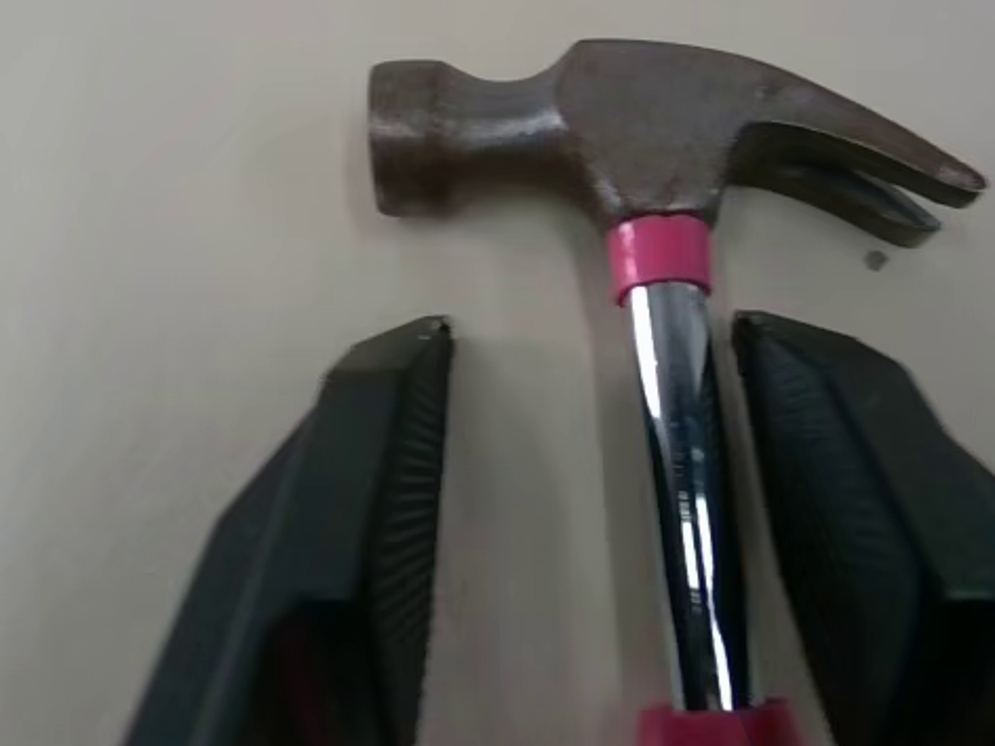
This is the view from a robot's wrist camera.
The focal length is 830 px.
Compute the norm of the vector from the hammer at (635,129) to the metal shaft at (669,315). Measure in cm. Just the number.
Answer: 2.2
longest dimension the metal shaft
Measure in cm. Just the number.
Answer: 4.3
